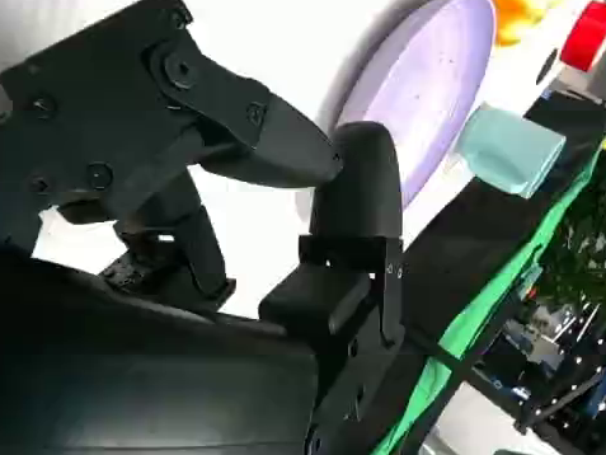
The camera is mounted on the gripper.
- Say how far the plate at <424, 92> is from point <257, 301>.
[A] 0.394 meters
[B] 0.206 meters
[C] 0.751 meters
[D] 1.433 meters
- [B] 0.206 meters
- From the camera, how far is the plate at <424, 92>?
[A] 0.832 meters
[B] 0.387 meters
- [B] 0.387 meters
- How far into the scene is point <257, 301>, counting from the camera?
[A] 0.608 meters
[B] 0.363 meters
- [B] 0.363 meters
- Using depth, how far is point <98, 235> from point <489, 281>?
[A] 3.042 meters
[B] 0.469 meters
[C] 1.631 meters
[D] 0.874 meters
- [D] 0.874 meters
